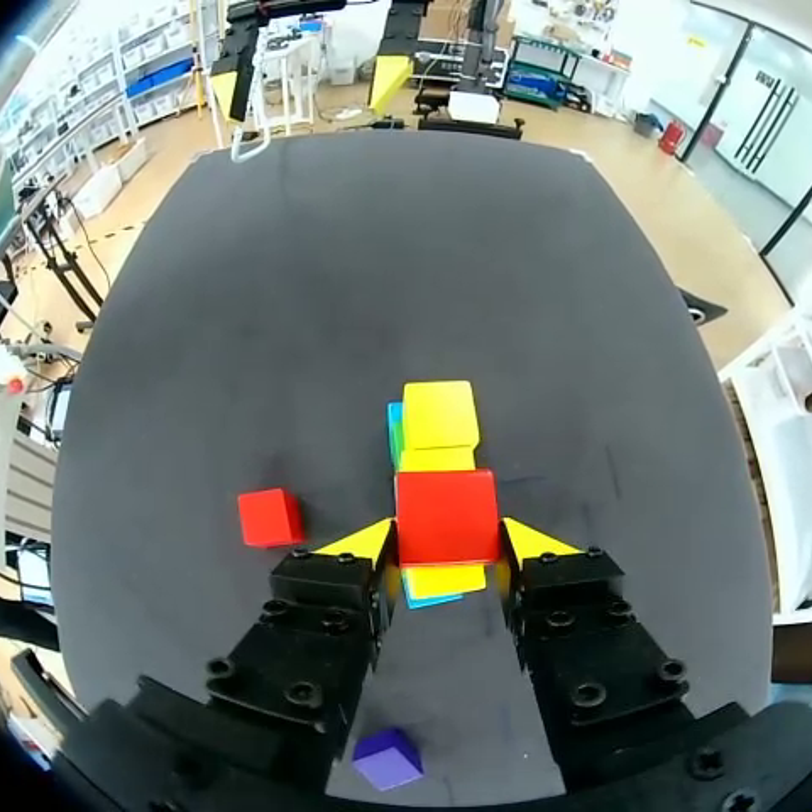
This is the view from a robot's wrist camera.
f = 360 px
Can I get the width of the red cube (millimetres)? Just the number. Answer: 32
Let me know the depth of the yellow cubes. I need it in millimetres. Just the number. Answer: 153
